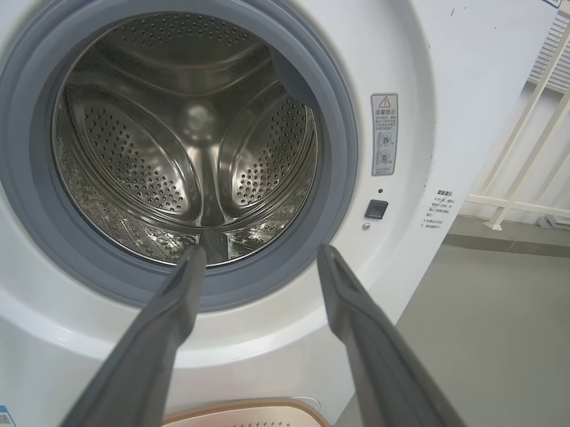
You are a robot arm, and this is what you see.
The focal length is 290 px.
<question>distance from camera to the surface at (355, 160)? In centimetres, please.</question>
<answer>approximately 29.4 cm</answer>
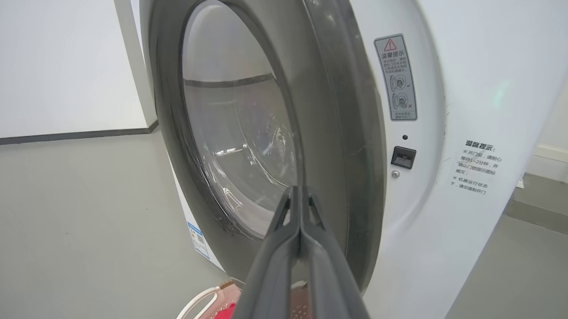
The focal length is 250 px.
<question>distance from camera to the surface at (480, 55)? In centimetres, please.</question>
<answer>approximately 17.9 cm</answer>
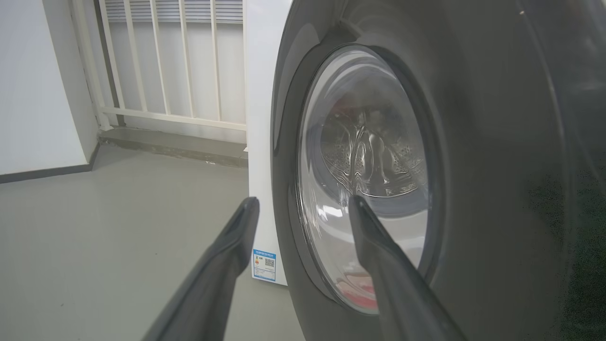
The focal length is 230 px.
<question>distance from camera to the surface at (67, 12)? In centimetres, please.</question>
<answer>approximately 105.8 cm</answer>
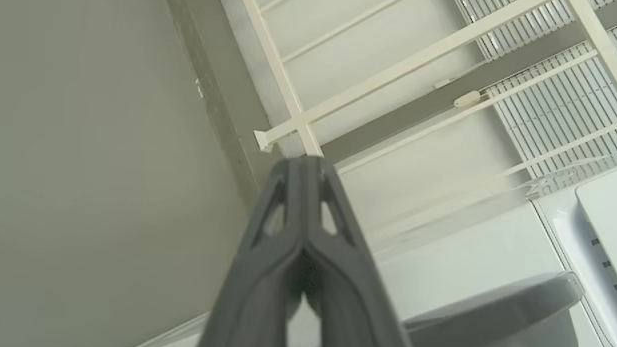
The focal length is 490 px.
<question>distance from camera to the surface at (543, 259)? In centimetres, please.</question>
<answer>approximately 45.1 cm</answer>
